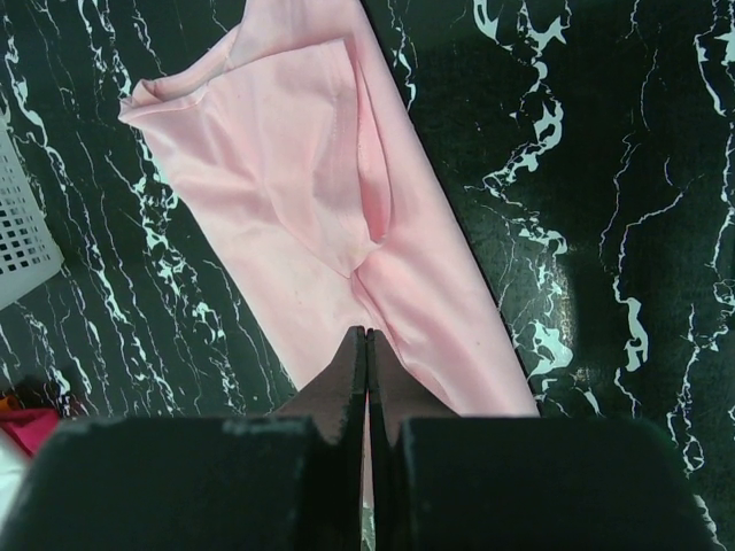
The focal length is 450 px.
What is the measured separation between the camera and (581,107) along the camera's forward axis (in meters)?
0.261

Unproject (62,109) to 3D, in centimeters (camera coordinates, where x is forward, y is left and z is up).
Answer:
(42.5, 29.6, 16.3)

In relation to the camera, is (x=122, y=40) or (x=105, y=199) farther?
(x=105, y=199)

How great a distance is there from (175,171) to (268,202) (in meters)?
0.087

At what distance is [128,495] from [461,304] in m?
0.303

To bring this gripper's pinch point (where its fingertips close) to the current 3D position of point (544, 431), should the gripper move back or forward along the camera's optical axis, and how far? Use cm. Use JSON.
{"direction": "back", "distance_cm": 11.5}

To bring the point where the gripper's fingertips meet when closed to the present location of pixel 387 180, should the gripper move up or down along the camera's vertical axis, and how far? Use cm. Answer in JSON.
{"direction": "up", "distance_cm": 8.9}

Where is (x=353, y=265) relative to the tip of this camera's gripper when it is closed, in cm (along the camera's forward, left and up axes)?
(19.0, 1.2, 3.0)

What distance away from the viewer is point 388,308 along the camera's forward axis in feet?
1.138

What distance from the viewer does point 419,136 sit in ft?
0.994

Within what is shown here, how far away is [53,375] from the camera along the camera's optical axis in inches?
23.29

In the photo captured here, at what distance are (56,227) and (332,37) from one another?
38.4cm

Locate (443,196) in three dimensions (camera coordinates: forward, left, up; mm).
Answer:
(305, -49, 57)

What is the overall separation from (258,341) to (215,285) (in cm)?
6.7

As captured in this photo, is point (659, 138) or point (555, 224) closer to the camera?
point (659, 138)

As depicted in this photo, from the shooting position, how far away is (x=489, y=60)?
27.2 cm

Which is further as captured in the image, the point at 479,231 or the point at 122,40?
the point at 122,40

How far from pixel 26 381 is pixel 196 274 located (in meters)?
0.403

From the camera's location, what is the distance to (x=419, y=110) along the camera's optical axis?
298 mm

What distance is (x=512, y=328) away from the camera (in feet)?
1.057

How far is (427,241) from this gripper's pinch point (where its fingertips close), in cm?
18.1

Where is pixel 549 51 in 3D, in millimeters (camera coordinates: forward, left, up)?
(258, -103, 133)

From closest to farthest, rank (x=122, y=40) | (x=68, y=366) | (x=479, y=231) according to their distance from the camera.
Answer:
(x=479, y=231)
(x=122, y=40)
(x=68, y=366)

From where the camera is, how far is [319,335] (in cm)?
38.6

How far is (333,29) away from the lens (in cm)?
29.5

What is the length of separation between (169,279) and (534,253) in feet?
1.119

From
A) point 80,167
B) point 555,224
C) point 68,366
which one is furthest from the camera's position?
point 68,366
